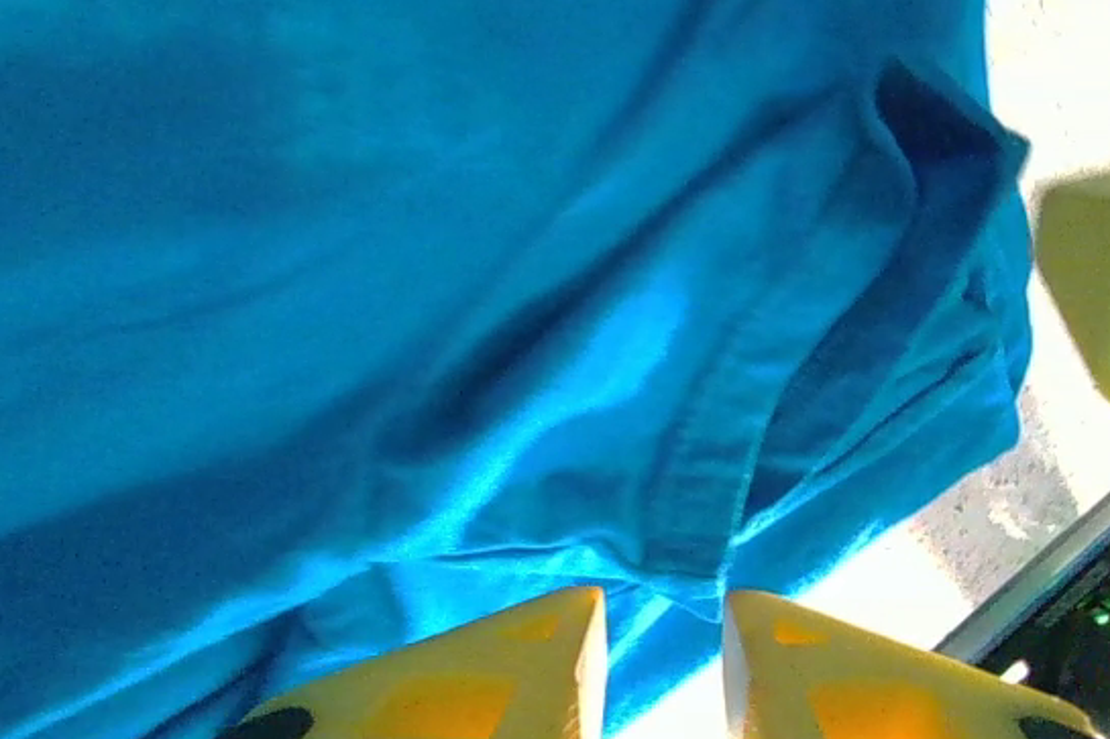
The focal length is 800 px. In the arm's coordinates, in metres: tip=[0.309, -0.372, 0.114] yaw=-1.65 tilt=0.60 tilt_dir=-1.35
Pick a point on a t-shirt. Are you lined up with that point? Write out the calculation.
T-shirt: at (406, 218)
Going straight down, the gripper lands at: (463, 431)
Offset right in the picture ≈ -0.001 m
Offset up in the picture ≈ 0.037 m
Picture right, in the arm's axes = (cos(yaw), sin(yaw)) = (cos(-1.65), sin(-1.65)) = (-0.079, -0.997)
Picture up, in the arm's axes = (-sin(yaw), cos(yaw)) = (0.997, -0.079)
Move = offset right · picture right + offset up · picture up = -0.001 · (-0.079, -0.997) + 0.037 · (0.997, -0.079) = (0.037, -0.002) m
Target = tip + move = (0.309, -0.372) + (0.037, -0.002) = (0.346, -0.374) m
Distance to move = √(0.037² + (-0.002)²) = 0.037 m
Lined up (within 0.02 m)? 0.037 ≥ 0.02, so no
